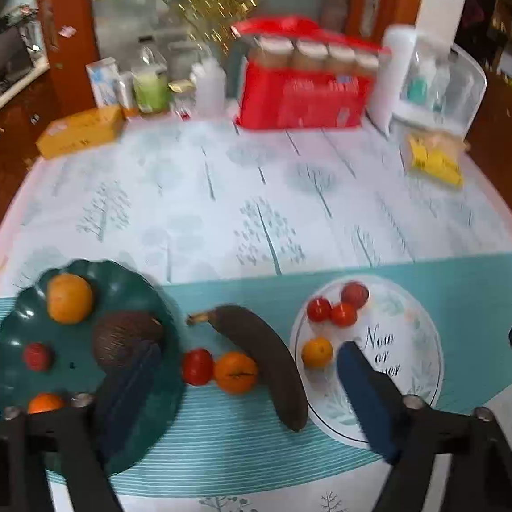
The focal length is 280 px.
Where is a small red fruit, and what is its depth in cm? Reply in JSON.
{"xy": [37, 356], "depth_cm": 21.5}
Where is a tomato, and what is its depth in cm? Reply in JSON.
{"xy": [197, 366], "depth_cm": 23.1}
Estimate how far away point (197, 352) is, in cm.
24.0
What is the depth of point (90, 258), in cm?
31.5
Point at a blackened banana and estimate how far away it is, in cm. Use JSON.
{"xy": [264, 360], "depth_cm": 23.7}
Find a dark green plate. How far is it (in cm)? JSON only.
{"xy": [19, 328], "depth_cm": 24.0}
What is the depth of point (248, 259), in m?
0.326
